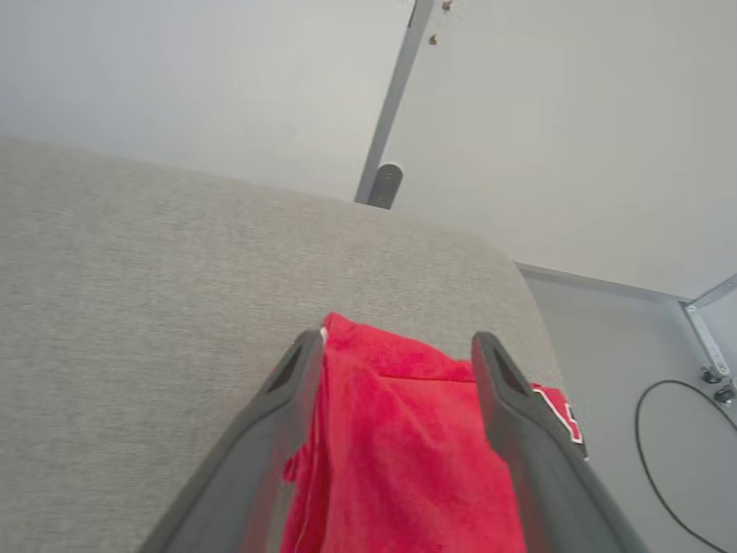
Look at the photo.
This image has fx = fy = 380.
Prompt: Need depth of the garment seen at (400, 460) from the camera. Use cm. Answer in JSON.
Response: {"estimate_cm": 19}

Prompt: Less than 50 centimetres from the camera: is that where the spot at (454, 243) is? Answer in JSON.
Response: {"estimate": true}

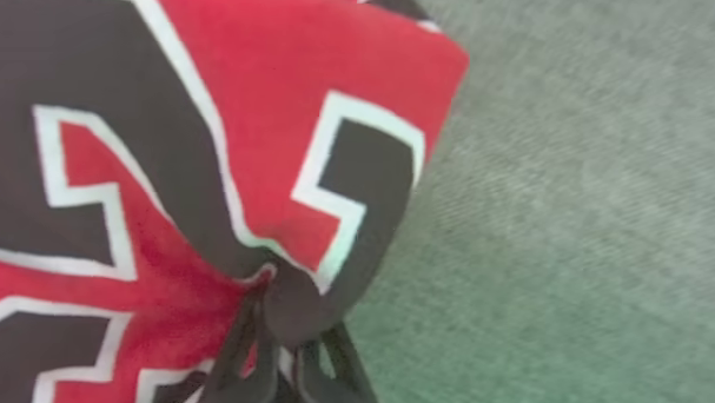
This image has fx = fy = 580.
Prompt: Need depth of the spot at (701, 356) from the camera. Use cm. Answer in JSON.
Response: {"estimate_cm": 11}

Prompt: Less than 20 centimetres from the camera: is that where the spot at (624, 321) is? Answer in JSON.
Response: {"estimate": true}

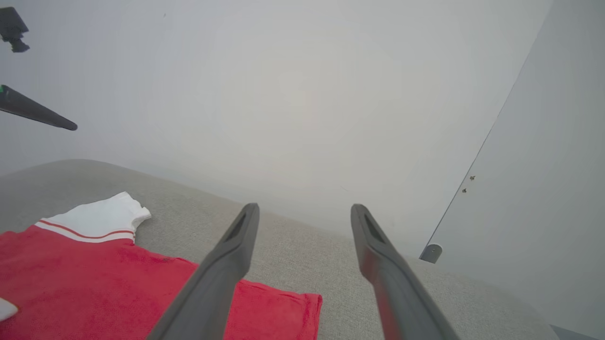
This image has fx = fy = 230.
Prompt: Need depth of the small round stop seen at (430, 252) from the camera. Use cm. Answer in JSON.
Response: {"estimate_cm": 63}

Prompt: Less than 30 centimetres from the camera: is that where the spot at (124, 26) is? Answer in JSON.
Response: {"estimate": false}

